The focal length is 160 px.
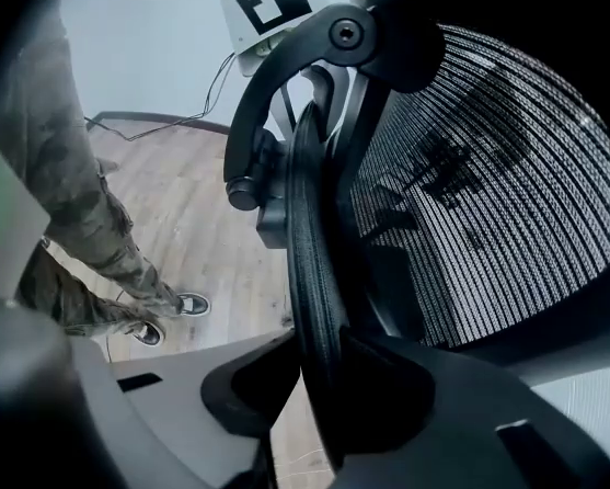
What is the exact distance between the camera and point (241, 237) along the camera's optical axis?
99.7 cm

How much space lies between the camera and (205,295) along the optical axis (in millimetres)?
772

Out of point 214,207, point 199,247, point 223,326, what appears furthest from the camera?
point 214,207

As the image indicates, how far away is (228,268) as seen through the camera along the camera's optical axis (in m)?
0.883

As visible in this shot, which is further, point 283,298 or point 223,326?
point 283,298

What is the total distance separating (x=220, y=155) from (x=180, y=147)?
0.372 meters

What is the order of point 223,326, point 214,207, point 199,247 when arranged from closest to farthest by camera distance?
point 223,326, point 199,247, point 214,207

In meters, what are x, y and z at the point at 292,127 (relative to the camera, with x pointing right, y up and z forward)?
(-0.016, 0.140, 0.175)

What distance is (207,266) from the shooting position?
2.755 feet

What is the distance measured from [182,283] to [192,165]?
908 mm

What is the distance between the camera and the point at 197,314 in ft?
2.328

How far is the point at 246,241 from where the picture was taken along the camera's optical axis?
3.273 ft

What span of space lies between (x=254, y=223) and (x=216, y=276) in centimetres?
42.1

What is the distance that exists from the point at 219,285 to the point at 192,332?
273 mm

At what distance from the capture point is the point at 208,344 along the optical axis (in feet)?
2.204

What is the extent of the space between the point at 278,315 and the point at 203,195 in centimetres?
91.0

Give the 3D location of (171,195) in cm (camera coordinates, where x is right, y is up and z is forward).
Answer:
(-88.9, 32.0, 92.6)

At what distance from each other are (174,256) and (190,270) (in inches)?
4.88

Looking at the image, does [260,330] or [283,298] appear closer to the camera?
[260,330]

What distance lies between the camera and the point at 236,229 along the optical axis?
1005mm

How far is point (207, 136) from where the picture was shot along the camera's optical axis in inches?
50.78

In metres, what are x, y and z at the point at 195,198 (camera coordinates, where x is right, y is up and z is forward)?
(-0.728, 0.299, 0.984)

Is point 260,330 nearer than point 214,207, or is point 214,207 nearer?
point 260,330
